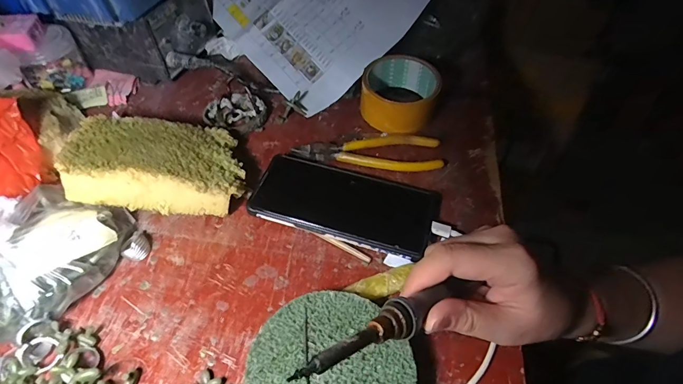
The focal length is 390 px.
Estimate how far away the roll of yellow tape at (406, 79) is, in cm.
45.0
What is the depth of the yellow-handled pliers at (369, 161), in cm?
41.6
